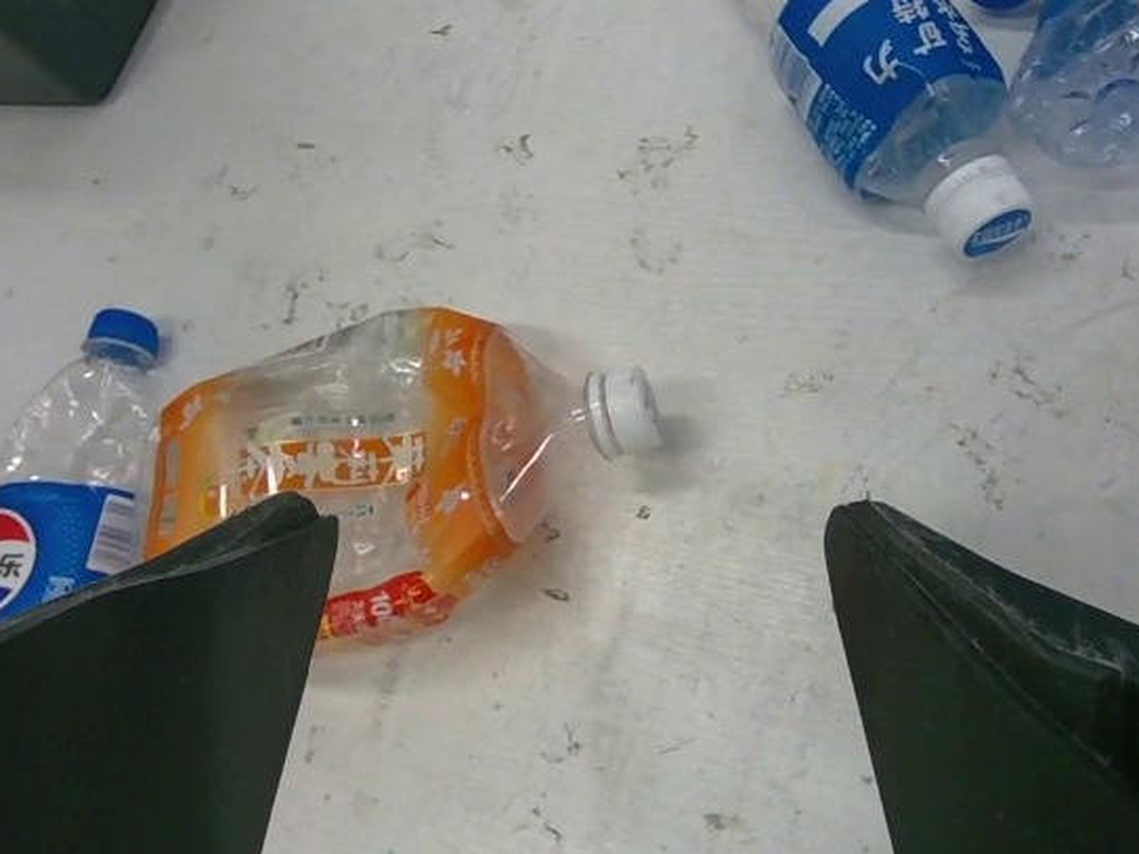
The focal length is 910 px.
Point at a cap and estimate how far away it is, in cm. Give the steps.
Position in the image: (980, 202)
Edges: (955, 170), (1004, 246)
Apparent size = √((1004 − 955)² + (246 − 170)²) = 90 px
Physical size ≈ 3.2 cm
Distance from the camera = focal length × physical size / apparent size = 910 × 3.2 / 90 = 32.4 cm
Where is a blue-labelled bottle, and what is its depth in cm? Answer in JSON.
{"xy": [886, 72], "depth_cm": 30.9}
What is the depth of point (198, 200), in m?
0.481
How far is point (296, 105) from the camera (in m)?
0.482
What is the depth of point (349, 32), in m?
0.489
